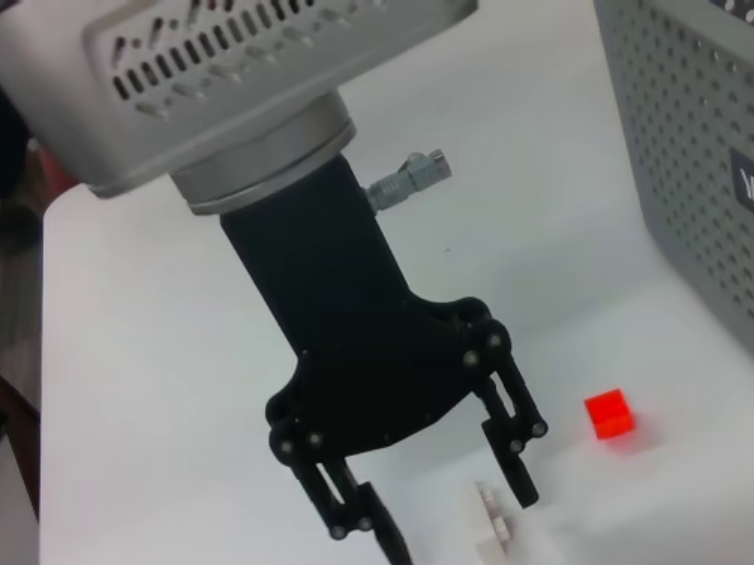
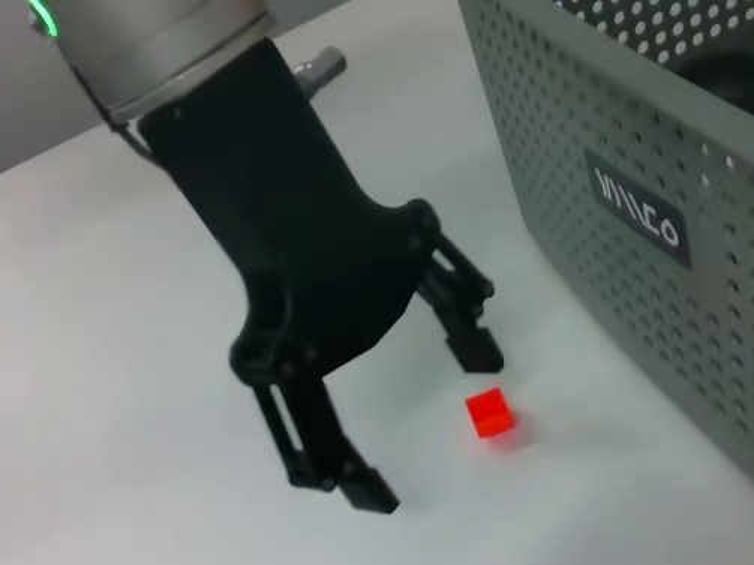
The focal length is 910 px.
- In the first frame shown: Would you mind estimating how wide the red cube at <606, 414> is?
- ~15 mm
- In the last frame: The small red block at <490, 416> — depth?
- ~369 mm
